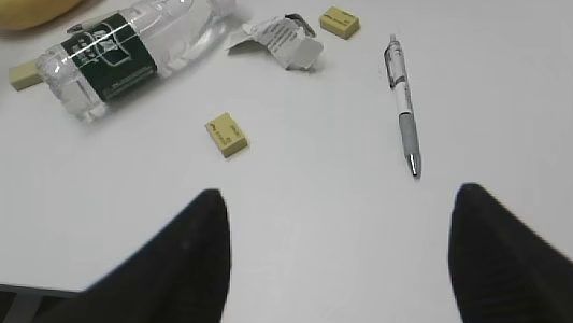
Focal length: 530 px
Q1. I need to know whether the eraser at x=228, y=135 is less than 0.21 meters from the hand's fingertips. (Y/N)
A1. N

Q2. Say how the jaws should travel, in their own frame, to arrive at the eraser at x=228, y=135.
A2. 0.085 meters left, 0.113 meters down, 0.278 meters forward

